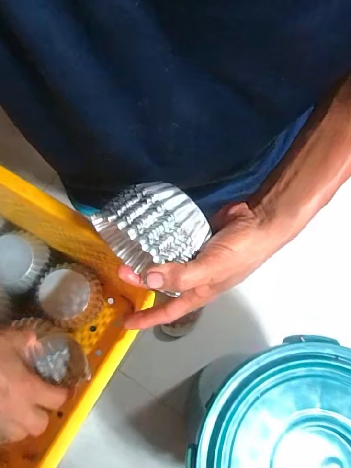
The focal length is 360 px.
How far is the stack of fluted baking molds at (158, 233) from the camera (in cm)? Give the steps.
Edges: (125, 189), (183, 263)
Physical size ≈ 8.7 cm
Size in pixels = √((183 − 125)² + (263 − 189)²) = 94 px
Depth = focal length × physical size ÷ size in pixels = 360 × 8.7 ÷ 94 = 33.3 cm
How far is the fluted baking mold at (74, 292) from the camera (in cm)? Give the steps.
Edges: (35, 295), (103, 295)
Physical size ≈ 10.7 cm
Size in pixels = 103 − 35 = 68 px
Depth = focal length × physical size ÷ size in pixels = 360 × 10.7 ÷ 68 = 56.6 cm
